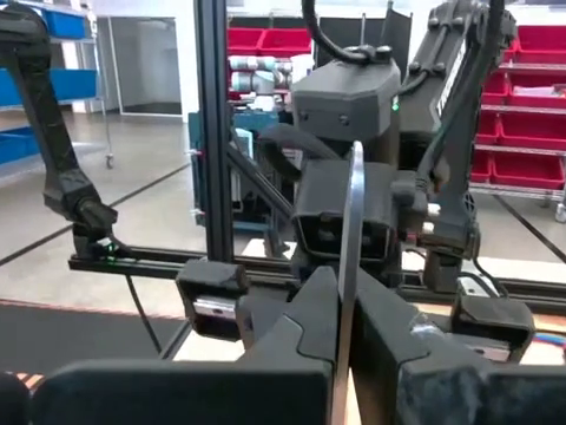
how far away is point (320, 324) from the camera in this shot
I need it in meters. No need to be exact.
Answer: 0.07 m.
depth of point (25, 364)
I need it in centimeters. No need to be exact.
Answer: 152 cm.
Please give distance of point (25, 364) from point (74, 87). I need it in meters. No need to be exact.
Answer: 2.71 m.
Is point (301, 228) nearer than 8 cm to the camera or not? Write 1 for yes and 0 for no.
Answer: 0
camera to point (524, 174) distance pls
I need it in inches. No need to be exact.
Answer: 123 in.
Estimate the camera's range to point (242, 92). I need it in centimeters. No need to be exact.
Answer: 234 cm.
